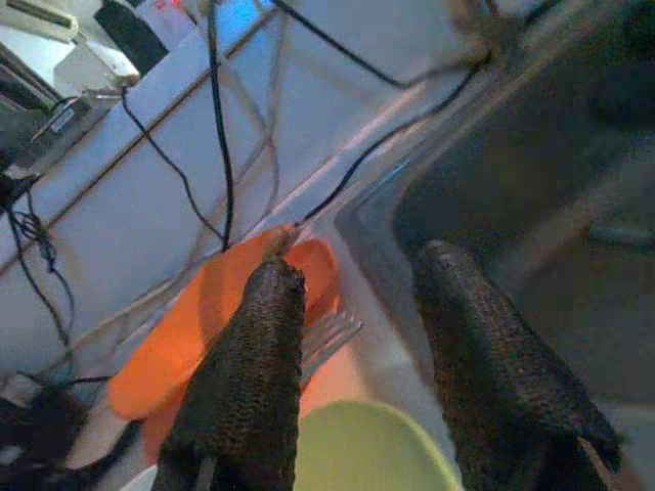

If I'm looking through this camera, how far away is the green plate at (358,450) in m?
About 0.180 meters.
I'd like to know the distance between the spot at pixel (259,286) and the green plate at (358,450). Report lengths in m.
About 0.127 meters.
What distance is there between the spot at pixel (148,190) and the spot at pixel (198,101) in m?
About 0.116 meters.
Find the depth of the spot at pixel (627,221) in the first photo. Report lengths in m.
About 0.417 meters.
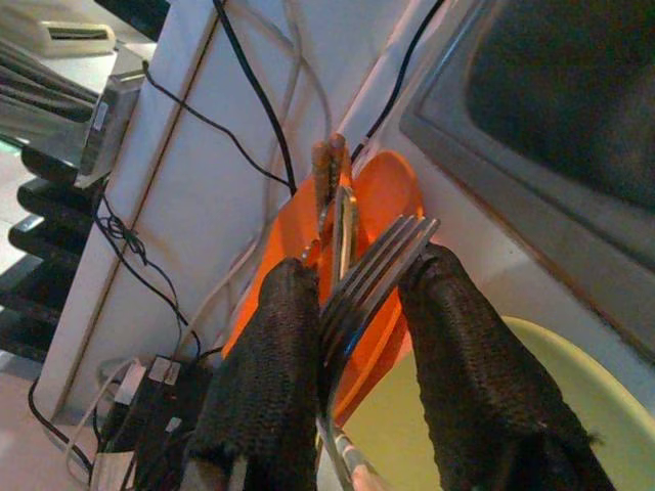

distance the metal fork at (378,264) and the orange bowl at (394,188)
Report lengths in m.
About 0.213 meters.
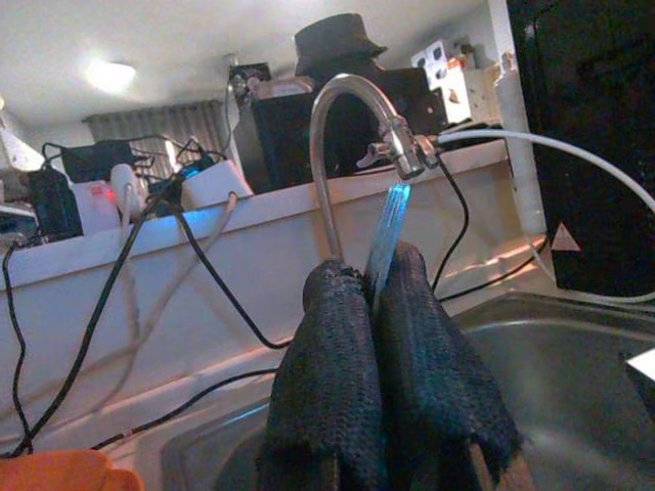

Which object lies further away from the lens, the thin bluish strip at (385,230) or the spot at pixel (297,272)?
The spot at pixel (297,272).
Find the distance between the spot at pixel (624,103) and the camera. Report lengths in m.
About 0.452 meters.
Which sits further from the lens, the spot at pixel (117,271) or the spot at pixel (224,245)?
The spot at pixel (224,245).
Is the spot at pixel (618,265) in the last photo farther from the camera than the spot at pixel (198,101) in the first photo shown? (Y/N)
Y.
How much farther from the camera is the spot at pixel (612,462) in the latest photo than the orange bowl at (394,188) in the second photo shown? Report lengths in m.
0.182 meters.
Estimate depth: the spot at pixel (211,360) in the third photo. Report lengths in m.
About 0.521 meters.
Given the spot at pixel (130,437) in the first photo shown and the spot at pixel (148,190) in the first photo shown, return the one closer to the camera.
The spot at pixel (130,437) in the first photo shown.
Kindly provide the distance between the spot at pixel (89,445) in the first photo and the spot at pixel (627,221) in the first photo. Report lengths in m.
About 0.608 meters.
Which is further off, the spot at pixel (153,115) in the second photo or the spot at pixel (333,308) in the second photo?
The spot at pixel (153,115) in the second photo.
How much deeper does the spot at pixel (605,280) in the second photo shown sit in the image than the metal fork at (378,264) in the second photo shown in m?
About 0.038 meters.
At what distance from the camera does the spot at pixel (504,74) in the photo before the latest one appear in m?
About 0.324 meters.
